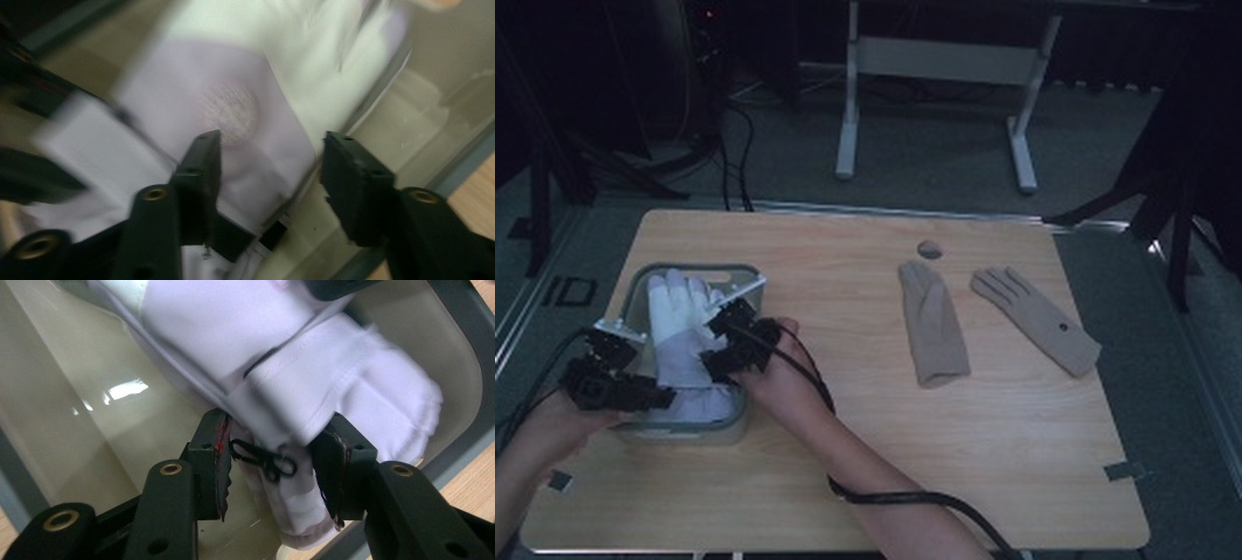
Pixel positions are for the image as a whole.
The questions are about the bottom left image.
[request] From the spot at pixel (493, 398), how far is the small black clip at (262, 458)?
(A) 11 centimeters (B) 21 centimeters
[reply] (A) 11 centimeters
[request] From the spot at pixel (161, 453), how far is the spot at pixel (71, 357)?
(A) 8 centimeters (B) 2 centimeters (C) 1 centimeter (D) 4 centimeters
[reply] (A) 8 centimeters
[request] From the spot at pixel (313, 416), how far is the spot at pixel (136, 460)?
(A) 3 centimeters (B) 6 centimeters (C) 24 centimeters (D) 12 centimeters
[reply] (D) 12 centimeters
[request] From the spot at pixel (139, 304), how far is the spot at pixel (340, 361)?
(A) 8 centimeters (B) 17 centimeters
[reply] (A) 8 centimeters
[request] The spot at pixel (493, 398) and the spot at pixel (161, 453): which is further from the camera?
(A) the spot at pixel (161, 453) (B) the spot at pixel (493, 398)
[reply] (A) the spot at pixel (161, 453)
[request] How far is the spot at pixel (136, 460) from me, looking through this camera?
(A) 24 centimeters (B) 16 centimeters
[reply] (B) 16 centimeters
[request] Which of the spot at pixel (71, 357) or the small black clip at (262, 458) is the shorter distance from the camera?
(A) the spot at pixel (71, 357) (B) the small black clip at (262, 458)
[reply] (B) the small black clip at (262, 458)
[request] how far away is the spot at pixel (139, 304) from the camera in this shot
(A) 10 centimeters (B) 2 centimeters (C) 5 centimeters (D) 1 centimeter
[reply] (A) 10 centimeters
